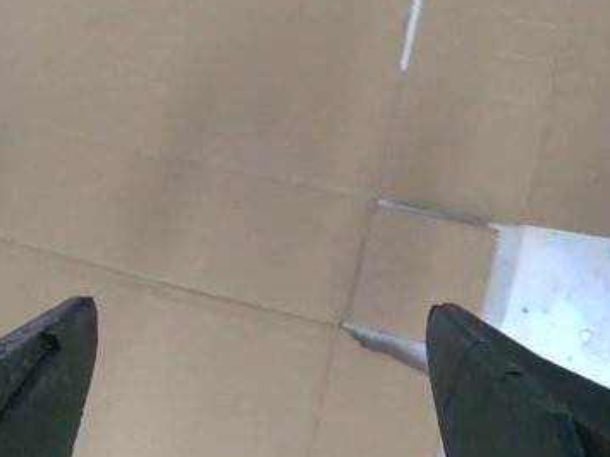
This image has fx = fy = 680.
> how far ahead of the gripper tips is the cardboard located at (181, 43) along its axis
Still 210 mm.
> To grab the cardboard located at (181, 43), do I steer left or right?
Left for the cardboard located at (181, 43).
